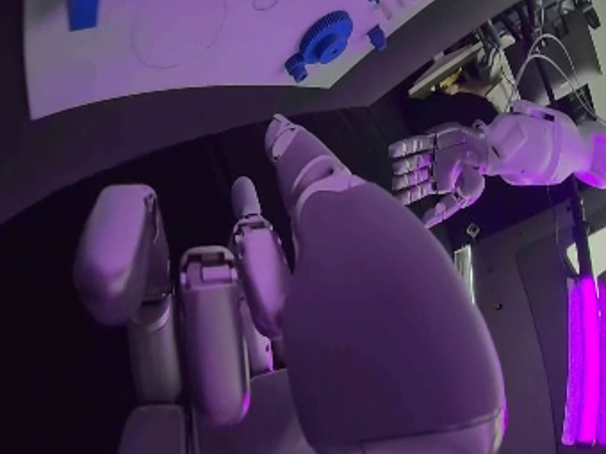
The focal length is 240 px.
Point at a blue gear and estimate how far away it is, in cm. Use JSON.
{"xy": [321, 40], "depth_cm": 21.1}
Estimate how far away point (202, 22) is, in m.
0.124
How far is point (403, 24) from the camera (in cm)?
29.6
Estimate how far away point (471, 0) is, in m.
0.310
